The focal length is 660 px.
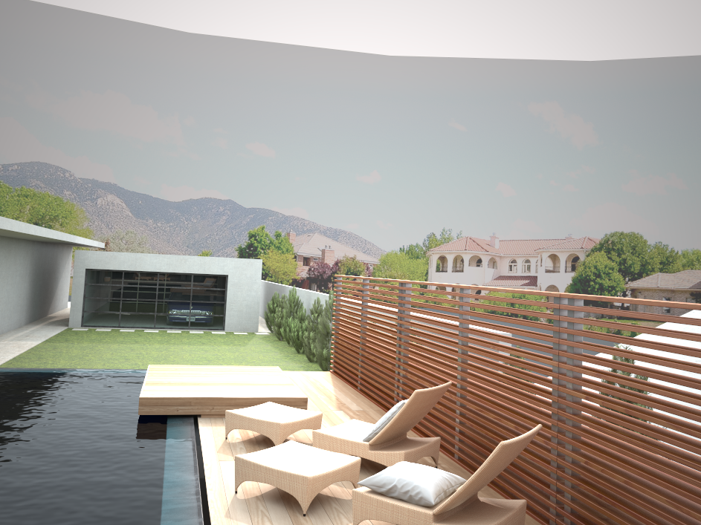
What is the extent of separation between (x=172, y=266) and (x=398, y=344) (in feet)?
57.6

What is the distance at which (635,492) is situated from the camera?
424 cm

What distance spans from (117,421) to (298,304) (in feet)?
45.4

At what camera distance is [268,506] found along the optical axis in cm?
518

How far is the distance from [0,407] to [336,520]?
5.08m

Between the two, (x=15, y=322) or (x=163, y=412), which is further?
(x=15, y=322)

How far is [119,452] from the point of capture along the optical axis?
6.41m

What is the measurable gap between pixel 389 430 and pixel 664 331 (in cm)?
280

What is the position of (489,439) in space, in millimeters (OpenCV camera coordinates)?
(1260, 1599, 6128)

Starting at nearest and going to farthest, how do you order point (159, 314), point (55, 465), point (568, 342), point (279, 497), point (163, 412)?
point (568, 342) → point (279, 497) → point (55, 465) → point (163, 412) → point (159, 314)

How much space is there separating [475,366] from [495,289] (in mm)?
908

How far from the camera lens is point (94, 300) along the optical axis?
24.0m

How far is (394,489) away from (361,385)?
5.50 meters

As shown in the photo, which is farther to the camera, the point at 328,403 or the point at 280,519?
the point at 328,403

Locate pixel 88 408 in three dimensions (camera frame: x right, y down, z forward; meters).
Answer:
(-3.20, 1.78, 8.15)

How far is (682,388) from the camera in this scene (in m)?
10.9

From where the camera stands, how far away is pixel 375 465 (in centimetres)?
640

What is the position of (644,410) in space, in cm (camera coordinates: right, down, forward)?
(183, 92, 421)

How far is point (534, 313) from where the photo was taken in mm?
5302

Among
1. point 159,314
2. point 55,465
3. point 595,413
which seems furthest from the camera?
point 159,314

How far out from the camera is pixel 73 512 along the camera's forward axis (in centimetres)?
487

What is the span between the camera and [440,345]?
7.37 metres
